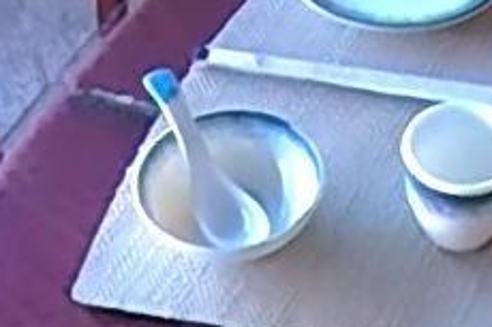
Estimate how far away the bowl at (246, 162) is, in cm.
75.5
